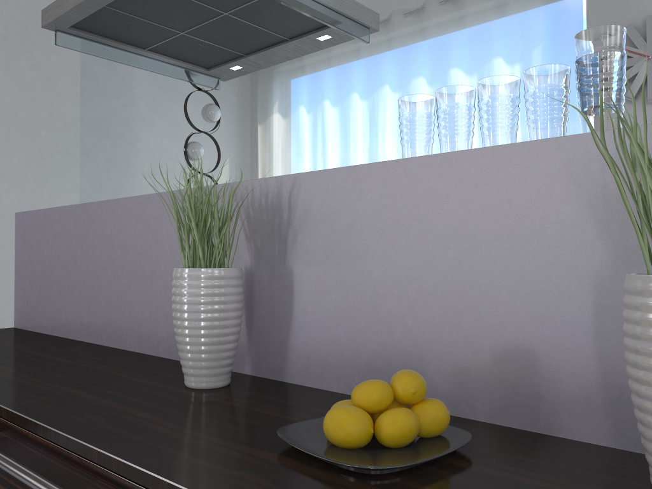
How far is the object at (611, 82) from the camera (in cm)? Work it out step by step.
Edge pixels: (598, 51), (598, 132)
Physical size ≈ 12.1 cm
Size in the image = 132 - 51 = 81 px
Focal length ≈ 560 px
Depth = focal length * physical size / size in the image = 560 * 12.1 / 81 = 83.7 cm
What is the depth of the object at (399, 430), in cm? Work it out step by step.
Edge pixels: (374, 427), (419, 427)
Physical size ≈ 6.1 cm
Size in the image = 419 - 374 = 45 px
Depth = focal length * physical size / size in the image = 560 * 6.1 / 45 = 75.9 cm
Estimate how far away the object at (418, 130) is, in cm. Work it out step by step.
Edge pixels: (416, 94), (419, 156)
Physical size ≈ 11.7 cm
Size in the image = sqrt((419 - 416)^2 + (156 - 94)^2) = 62 px
Depth = focal length * physical size / size in the image = 560 * 11.7 / 62 = 105.7 cm
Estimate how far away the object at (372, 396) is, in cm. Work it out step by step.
Edge pixels: (351, 396), (394, 396)
Physical size ≈ 6.1 cm
Size in the image = 394 - 351 = 43 px
Depth = focal length * physical size / size in the image = 560 * 6.1 / 43 = 79.4 cm
